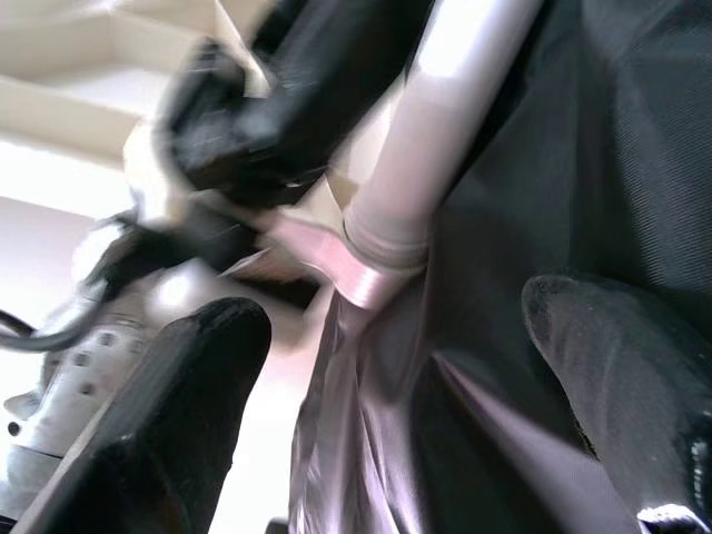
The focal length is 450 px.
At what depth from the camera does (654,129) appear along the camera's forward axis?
84mm

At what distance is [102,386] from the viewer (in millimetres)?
193

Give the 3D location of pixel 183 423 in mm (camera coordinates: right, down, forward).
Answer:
(-25, 23, 65)

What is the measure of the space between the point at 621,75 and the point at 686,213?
33 millimetres

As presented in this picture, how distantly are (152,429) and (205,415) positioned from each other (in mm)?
12

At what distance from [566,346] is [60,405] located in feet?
0.674

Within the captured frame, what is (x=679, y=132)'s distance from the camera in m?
0.080

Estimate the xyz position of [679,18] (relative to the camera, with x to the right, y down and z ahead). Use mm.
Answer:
(60, -45, 83)

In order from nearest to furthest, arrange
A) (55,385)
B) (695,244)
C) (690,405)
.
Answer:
(690,405) < (695,244) < (55,385)

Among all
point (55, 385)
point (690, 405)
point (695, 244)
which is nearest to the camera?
point (690, 405)

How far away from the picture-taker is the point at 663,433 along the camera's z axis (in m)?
0.060

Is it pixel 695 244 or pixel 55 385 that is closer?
pixel 695 244

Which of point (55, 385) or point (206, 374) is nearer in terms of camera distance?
point (206, 374)

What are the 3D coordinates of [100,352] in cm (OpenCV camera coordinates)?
(-10.8, 3.8, 18.8)

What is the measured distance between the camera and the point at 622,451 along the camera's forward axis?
0.223ft

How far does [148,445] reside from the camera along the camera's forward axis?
5.8 cm

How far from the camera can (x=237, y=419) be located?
8.6 cm

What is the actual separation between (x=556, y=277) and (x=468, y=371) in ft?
0.158

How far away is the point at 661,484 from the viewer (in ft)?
0.199

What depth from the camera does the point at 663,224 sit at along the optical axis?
0.272 ft

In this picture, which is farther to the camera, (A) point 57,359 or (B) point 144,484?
(A) point 57,359

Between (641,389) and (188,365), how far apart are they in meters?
0.066
